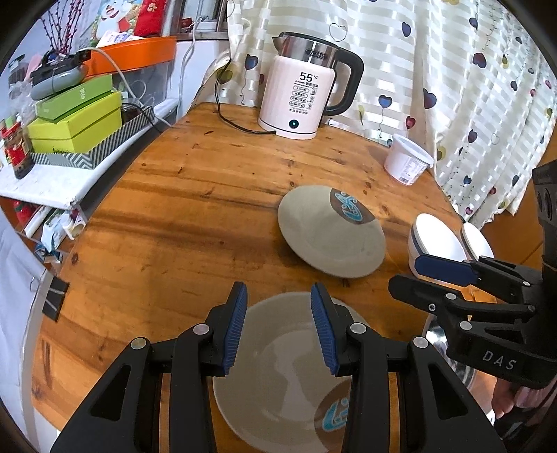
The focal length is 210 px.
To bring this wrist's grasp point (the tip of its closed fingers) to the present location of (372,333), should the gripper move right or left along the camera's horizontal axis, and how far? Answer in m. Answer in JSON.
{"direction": "right", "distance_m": 0.039}

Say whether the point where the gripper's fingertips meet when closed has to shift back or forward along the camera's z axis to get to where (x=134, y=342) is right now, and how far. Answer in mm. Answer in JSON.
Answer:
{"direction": "back", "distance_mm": 66}

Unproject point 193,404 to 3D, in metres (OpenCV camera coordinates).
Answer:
(-0.024, 0.048, 0.043)

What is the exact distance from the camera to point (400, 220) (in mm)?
341

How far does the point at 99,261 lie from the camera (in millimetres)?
179

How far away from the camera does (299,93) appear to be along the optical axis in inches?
14.31

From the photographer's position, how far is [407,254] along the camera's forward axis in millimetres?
289

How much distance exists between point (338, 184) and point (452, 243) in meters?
0.22

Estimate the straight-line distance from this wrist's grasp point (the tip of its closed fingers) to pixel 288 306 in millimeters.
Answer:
65

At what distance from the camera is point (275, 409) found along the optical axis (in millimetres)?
133

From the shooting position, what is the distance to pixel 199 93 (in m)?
0.44

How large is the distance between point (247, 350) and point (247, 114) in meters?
0.53

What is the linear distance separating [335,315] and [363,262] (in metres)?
0.17

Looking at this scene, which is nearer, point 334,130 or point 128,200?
point 128,200

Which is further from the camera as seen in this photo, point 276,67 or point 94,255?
point 276,67

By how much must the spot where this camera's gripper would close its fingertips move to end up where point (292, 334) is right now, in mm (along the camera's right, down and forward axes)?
(15, 57, 49)

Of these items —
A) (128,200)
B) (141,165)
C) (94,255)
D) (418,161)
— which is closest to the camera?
(94,255)

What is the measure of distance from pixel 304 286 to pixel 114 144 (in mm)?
425

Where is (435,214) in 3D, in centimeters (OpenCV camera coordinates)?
(37.0, -4.4, 39.8)

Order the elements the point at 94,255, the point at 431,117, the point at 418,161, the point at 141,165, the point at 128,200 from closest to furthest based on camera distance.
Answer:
the point at 94,255 < the point at 128,200 < the point at 141,165 < the point at 418,161 < the point at 431,117

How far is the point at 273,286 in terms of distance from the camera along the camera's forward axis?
0.21 m

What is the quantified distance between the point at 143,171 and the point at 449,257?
499 mm

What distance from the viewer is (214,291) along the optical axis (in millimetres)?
198

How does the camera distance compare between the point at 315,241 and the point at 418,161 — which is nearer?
the point at 315,241

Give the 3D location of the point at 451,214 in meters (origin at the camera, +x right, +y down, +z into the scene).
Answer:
(0.469, -0.051, 0.431)

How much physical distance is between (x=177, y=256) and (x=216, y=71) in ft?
1.50

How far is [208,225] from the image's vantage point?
0.24m
